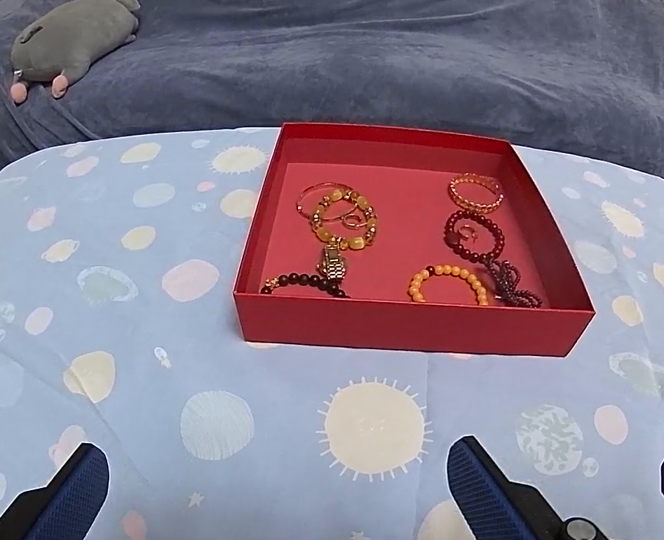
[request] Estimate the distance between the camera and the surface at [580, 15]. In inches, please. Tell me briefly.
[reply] About 40.1 inches.
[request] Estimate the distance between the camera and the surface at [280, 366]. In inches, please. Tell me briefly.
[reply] About 11.0 inches.
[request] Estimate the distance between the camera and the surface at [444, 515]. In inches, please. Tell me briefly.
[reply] About 8.2 inches.
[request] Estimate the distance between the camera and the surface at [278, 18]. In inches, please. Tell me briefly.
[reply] About 43.5 inches.
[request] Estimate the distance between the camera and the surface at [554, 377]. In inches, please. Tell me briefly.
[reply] About 10.8 inches.
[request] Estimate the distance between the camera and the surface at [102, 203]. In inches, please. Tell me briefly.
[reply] About 16.5 inches.
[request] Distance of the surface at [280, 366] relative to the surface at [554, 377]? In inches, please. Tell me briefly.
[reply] The distance is about 7.7 inches.
